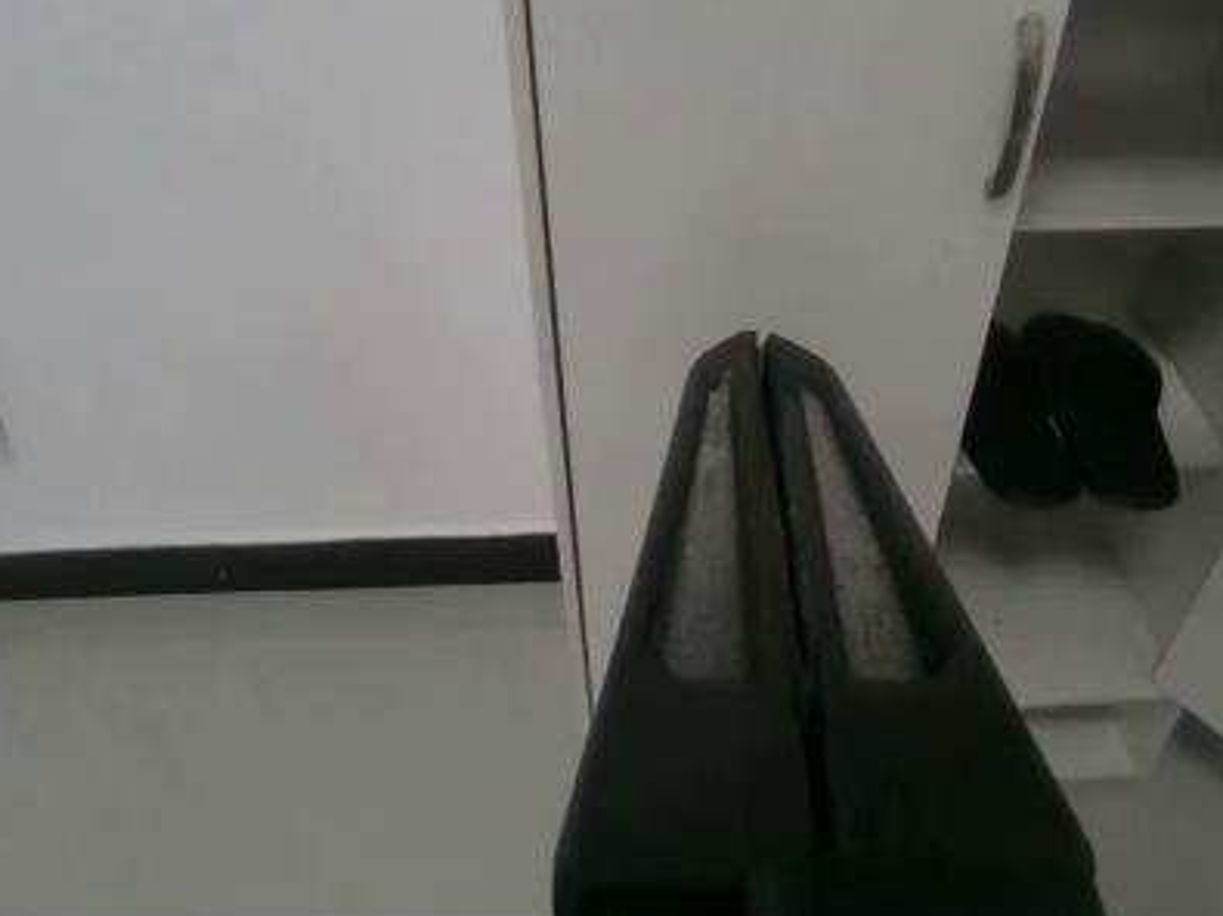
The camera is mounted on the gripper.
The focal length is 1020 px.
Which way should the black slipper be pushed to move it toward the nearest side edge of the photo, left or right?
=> right
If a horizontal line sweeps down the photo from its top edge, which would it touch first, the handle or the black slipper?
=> the handle
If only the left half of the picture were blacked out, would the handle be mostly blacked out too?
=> no
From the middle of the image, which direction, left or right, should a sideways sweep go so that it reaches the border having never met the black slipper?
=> left
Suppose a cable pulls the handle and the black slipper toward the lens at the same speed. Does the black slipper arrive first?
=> no
